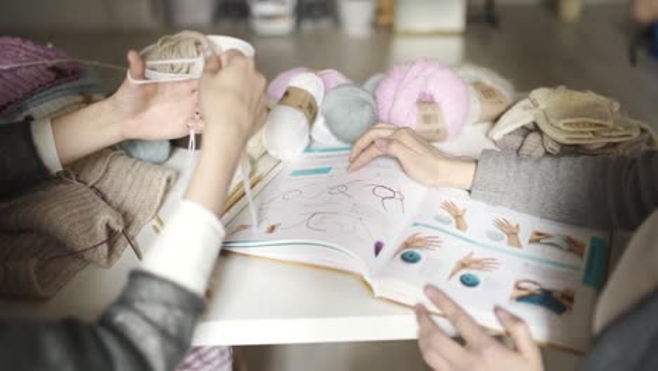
1. What's the physical length of the open book? I need it in cm. Round it. Tell me briefly.
The longest measurement of the open book is around 37cm.
2. What's the physical length of the white yarn ball at pixel (291, 121)? I need it in cm. Round it. Use a full sentence.
The longest measurement of the white yarn ball at pixel (291, 121) is around 11cm.
3. Can you tell me whether the white yarn ball at pixel (291, 121) or the open book is closer to the camera? Use a full sentence.
Of the white yarn ball at pixel (291, 121) and the open book, the lower depth value goes to the open book.
